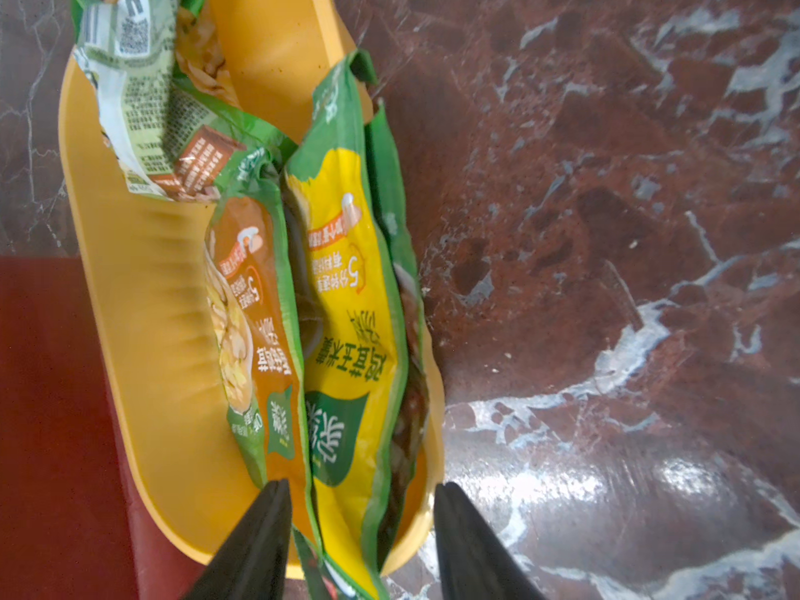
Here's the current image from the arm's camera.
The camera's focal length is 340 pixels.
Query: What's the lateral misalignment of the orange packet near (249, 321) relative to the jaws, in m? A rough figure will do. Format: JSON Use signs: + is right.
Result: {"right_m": -0.05}
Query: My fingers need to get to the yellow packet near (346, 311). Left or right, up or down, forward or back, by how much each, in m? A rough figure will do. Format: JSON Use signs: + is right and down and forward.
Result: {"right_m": -0.01, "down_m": -0.04, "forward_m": 0.04}
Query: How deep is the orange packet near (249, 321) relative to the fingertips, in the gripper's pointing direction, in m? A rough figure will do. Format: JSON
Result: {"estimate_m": 0.06}
